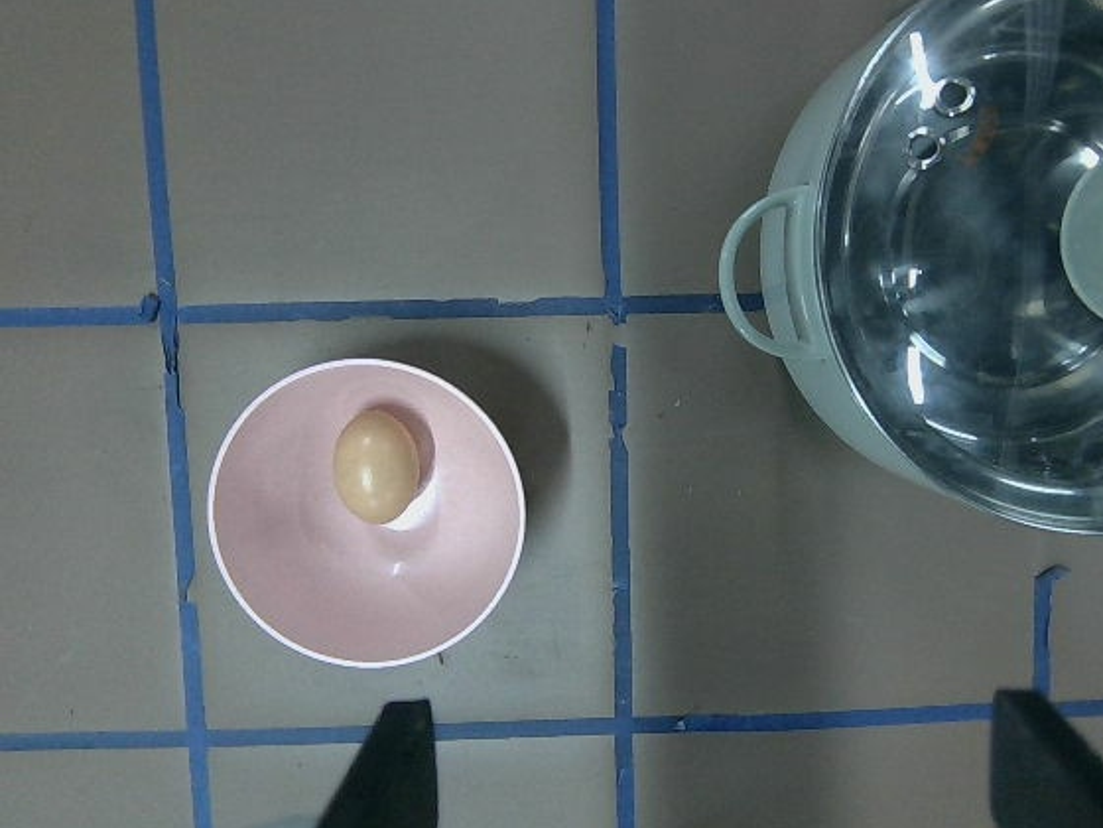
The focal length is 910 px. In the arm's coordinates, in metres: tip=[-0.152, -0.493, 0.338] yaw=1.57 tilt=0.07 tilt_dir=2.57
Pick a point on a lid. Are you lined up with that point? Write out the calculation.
Lid: at (1038, 213)
Spot straight below the gripper: (640, 464)
Offset right in the picture ≈ 0.199 m
Offset up in the picture ≈ 0.125 m
Picture right, in the arm's axes = (cos(yaw), sin(yaw)) = (cos(1.57), sin(1.57)) = (0.001, 1.000)
Picture up, in the arm's axes = (-sin(yaw), cos(yaw)) = (-1.000, 0.001)
Move = offset right × picture right + offset up × picture up = 0.199 × (0.001, 1.000) + 0.125 × (-1.000, 0.001) = (-0.125, 0.199) m
Goal = tip + move = (-0.152, -0.493) + (-0.125, 0.199) = (-0.277, -0.294) m
Length of the move = √((-0.125)² + 0.199²) = 0.235 m
Lined up (within 0.02 m)? 0.235 ≥ 0.02, so no
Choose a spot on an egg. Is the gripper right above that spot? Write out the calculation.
Egg: at (375, 458)
Spot straight below the gripper: (640, 464)
Offset right in the picture ≈ -0.135 m
Offset up in the picture ≈ 0.011 m
Picture right, in the arm's axes = (cos(yaw), sin(yaw)) = (cos(1.57), sin(1.57)) = (0.001, 1.000)
Picture up, in the arm's axes = (-sin(yaw), cos(yaw)) = (-1.000, 0.001)
Move = offset right × picture right + offset up × picture up = -0.135 × (0.001, 1.000) + 0.011 × (-1.000, 0.001) = (-0.011, -0.135) m
Goal = tip + move = (-0.152, -0.493) + (-0.011, -0.135) = (-0.163, -0.628) m
Length of the move = √((-0.011)² + (-0.135)²) = 0.135 m
Lined up (within 0.02 m)? 0.135 ≥ 0.02, so no
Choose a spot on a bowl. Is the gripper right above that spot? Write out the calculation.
Bowl: at (351, 592)
Spot straight below the gripper: (640, 464)
Offset right in the picture ≈ -0.152 m
Offset up in the picture ≈ -0.059 m
Picture right, in the arm's axes = (cos(yaw), sin(yaw)) = (cos(1.57), sin(1.57)) = (0.001, 1.000)
Picture up, in the arm's axes = (-sin(yaw), cos(yaw)) = (-1.000, 0.001)
Move = offset right × picture right + offset up × picture up = -0.152 × (0.001, 1.000) + (-0.059) × (-1.000, 0.001) = (0.059, -0.152) m
Goal = tip + move = (-0.152, -0.493) + (0.059, -0.152) = (-0.093, -0.645) m
Length of the move = √(0.059² + (-0.152)²) = 0.163 m
Lined up (within 0.02 m)? 0.163 ≥ 0.02, so no
